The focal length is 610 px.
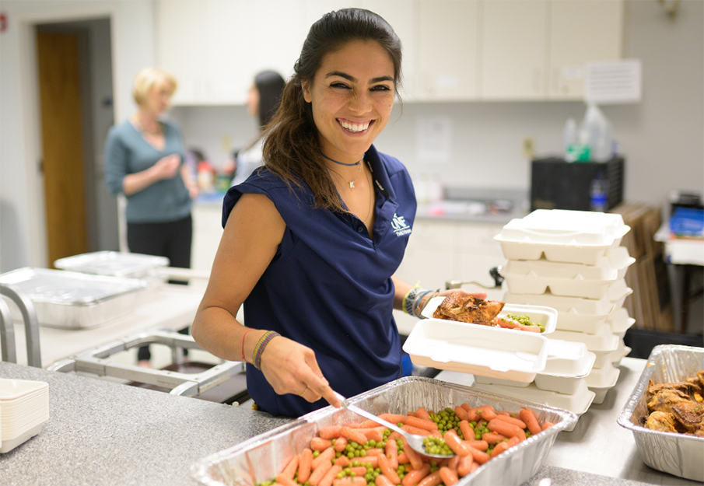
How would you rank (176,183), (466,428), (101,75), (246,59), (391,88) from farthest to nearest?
(101,75), (246,59), (176,183), (391,88), (466,428)

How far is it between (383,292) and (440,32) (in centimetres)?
298

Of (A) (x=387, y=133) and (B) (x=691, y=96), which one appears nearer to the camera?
(B) (x=691, y=96)

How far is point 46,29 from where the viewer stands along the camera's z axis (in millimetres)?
5699

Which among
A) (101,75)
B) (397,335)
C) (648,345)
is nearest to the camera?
(397,335)

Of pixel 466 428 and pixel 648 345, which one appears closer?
pixel 466 428

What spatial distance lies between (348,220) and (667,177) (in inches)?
127

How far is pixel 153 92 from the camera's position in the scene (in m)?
3.39

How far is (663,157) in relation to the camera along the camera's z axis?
381cm

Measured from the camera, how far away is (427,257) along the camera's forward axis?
3.96 m

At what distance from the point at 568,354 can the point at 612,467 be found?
226mm

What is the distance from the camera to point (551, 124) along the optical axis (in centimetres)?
408

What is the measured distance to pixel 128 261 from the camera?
2.58 meters

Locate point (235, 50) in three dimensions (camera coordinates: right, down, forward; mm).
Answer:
(-866, -1433, 4531)

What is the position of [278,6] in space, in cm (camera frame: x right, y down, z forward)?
(-53, -168, 434)

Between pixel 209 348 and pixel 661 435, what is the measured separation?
832 mm

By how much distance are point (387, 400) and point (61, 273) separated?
1.65 meters

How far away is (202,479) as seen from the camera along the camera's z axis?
2.85 feet

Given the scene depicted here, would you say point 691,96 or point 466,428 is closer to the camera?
point 466,428

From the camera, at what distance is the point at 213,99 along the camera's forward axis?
15.4ft

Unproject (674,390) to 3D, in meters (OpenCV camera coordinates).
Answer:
(0.66, 0.30, 1.24)

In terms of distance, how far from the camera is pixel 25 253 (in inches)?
211

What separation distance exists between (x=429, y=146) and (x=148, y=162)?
6.55ft
